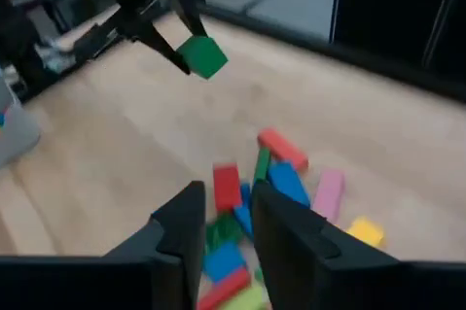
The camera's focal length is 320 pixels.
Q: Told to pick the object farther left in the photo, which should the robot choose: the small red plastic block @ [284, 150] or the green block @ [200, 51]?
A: the green block
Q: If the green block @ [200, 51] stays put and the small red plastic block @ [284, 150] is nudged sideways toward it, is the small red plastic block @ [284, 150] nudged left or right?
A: left
